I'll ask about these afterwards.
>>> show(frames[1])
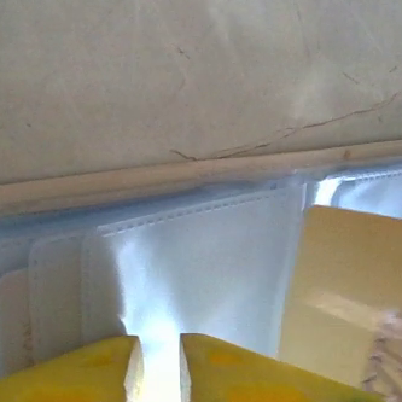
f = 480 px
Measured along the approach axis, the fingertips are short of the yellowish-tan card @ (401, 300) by 1 centimeter.
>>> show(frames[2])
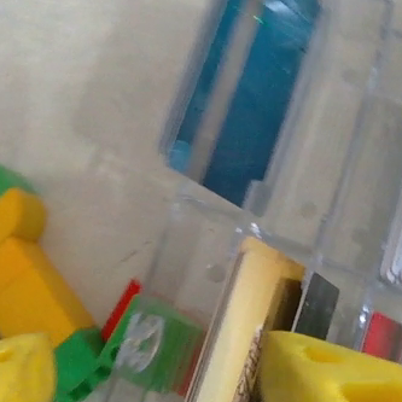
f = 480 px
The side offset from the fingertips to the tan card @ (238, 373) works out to 3 centimeters right.
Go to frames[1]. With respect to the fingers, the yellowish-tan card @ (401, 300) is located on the right.
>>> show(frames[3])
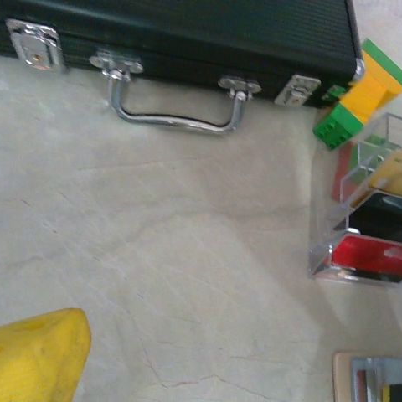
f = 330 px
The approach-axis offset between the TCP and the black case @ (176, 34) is 18 centimeters.
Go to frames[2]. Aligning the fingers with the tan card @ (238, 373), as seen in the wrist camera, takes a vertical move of 5 centimeters down.
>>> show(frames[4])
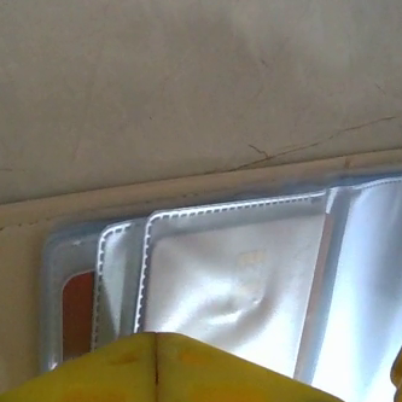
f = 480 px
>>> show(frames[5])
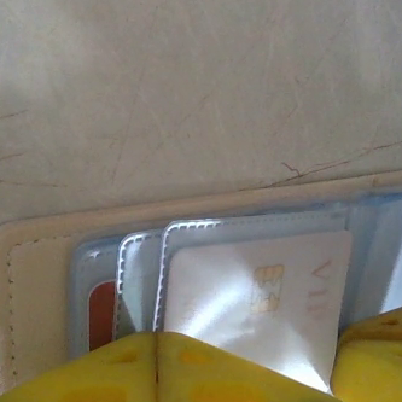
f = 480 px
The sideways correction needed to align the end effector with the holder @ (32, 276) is 2 centimeters left.
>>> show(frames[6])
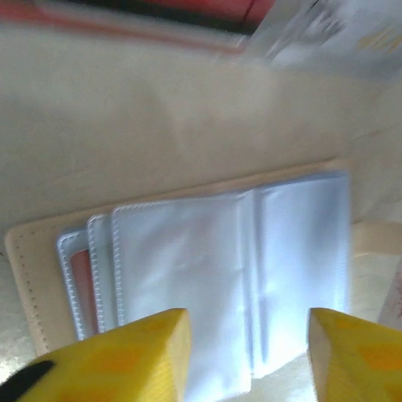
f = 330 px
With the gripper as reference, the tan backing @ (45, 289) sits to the left.
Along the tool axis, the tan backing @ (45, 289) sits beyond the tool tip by 2 centimeters.
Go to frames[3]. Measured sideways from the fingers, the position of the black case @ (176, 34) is 5 centimeters left.
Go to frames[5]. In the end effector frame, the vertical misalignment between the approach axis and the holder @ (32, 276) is 2 centimeters up.
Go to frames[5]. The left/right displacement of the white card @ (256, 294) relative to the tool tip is 2 centimeters right.
